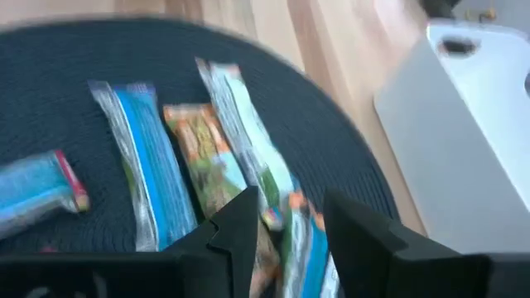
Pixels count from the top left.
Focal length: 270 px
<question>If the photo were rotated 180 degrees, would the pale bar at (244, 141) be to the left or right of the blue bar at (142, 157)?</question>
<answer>left</answer>
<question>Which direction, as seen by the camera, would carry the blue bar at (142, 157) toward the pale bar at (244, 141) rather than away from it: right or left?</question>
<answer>right</answer>
